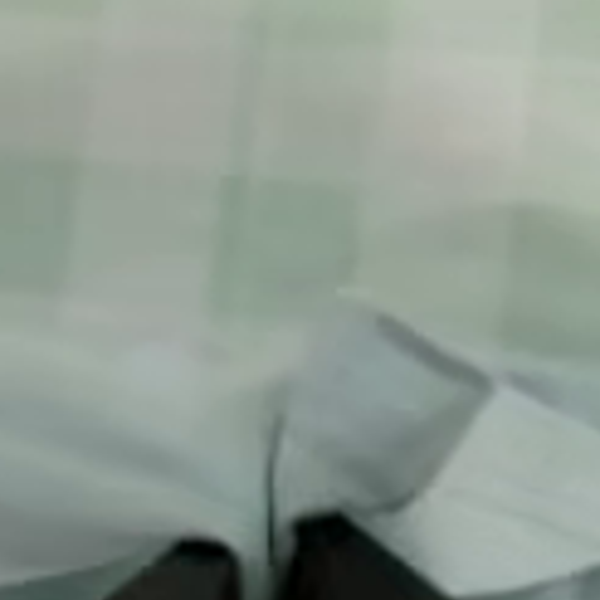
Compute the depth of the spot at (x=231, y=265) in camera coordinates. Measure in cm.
About 30.3 centimeters
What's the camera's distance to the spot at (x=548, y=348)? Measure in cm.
About 29.3 centimeters
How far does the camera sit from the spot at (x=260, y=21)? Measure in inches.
About 12.1 inches
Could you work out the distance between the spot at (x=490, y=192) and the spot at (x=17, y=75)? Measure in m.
About 0.134 meters
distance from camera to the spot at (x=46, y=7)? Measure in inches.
About 12.3 inches
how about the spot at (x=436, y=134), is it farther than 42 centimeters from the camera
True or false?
False
